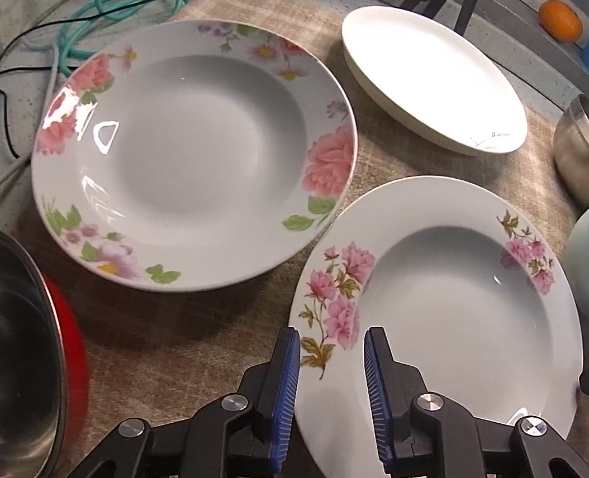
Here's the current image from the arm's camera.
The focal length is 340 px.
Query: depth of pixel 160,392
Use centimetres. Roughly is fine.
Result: Roughly 14 centimetres from the viewpoint.
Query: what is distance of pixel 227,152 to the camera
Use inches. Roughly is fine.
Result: Roughly 8 inches from the viewpoint.
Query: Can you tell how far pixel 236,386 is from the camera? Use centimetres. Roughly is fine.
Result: Its depth is about 15 centimetres.
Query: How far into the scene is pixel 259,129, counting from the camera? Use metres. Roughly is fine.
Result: It's 0.21 metres away.
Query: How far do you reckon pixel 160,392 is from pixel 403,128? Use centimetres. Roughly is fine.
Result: ~23 centimetres
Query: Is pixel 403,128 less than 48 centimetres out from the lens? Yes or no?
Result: Yes.
